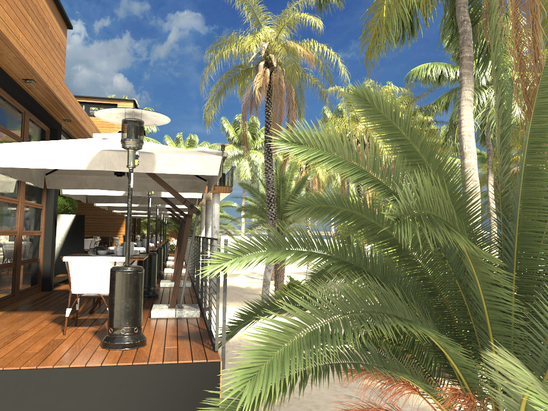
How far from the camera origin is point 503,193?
3878mm

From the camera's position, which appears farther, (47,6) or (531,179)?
(47,6)

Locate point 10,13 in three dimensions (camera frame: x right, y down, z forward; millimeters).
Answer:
(-2710, -1883, 4888)

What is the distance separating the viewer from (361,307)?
310 centimetres

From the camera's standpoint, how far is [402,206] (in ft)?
7.60

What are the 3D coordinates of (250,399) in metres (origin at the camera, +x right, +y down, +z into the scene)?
(-0.13, 1.07, 2.50)

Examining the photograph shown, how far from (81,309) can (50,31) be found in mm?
4682

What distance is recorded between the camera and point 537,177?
128 inches

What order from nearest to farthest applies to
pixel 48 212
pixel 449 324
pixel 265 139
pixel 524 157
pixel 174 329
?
pixel 524 157 → pixel 449 324 → pixel 174 329 → pixel 48 212 → pixel 265 139

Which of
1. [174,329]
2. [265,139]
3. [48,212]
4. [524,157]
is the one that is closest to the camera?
[524,157]

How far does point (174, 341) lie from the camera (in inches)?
179

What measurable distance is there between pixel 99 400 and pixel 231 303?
15.9 metres

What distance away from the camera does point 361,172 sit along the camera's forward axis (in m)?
3.76

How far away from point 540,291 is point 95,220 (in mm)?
20088

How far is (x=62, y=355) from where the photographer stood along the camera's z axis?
3.98 meters

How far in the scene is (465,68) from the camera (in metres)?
11.2

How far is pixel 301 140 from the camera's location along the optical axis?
12.0 feet

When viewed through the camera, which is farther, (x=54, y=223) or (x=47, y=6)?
(x=54, y=223)

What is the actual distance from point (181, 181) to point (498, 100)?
488 centimetres

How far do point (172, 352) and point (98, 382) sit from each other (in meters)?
0.64

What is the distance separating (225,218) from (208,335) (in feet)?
105

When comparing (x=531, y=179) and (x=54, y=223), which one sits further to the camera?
(x=54, y=223)

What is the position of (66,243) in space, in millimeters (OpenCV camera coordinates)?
(-4228, 954, 9675)
